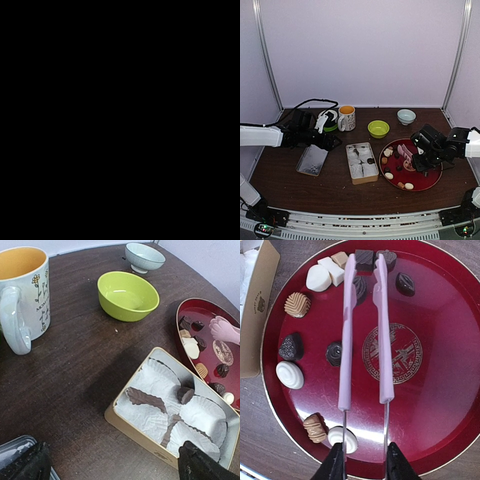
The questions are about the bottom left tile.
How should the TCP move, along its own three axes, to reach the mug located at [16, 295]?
97 mm left; 93 mm up; 90 mm forward

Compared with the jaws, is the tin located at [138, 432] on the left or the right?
Right

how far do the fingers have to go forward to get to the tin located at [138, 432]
63 mm

